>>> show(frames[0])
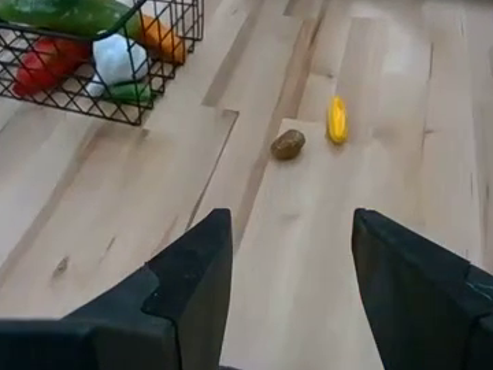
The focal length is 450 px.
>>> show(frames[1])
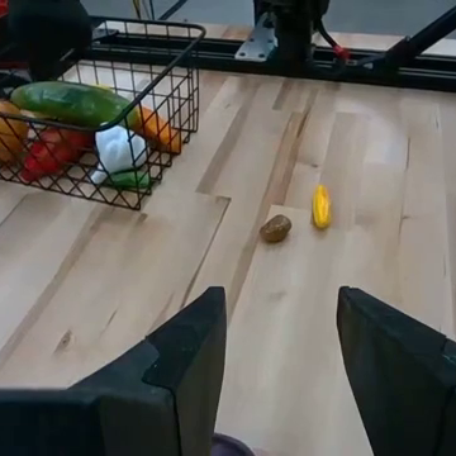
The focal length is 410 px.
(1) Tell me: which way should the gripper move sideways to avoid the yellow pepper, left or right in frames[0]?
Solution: left
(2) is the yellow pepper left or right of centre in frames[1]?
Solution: right
